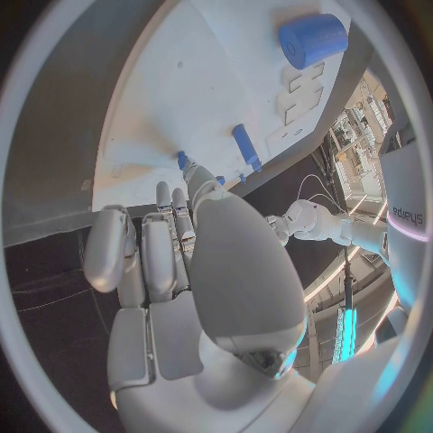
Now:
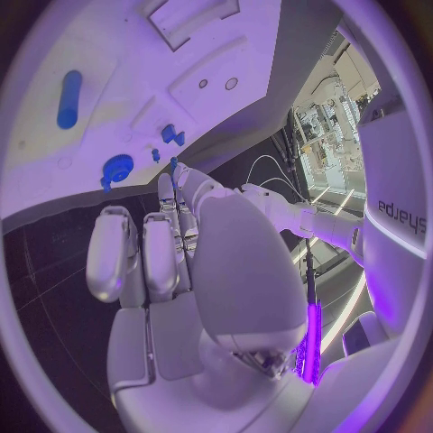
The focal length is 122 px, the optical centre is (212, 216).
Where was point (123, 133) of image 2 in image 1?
[229, 162]
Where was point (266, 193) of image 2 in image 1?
[314, 206]
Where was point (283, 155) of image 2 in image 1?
[322, 170]
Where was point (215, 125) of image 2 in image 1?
[277, 155]
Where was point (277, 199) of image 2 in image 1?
[322, 211]
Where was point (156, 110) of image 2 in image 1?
[255, 150]
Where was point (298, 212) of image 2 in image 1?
[339, 222]
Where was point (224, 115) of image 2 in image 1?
[285, 148]
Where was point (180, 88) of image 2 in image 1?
[272, 138]
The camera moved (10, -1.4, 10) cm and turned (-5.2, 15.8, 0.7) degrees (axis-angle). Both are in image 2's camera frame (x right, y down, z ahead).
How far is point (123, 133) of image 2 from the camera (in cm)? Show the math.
Same point in image 1: (229, 162)
Lens distortion: too large to triangulate
Estimated depth ≈ 13.7 cm
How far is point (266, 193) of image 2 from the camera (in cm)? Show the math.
Same point in image 1: (314, 206)
Lens distortion: too large to triangulate
Estimated depth ≈ 30.8 cm
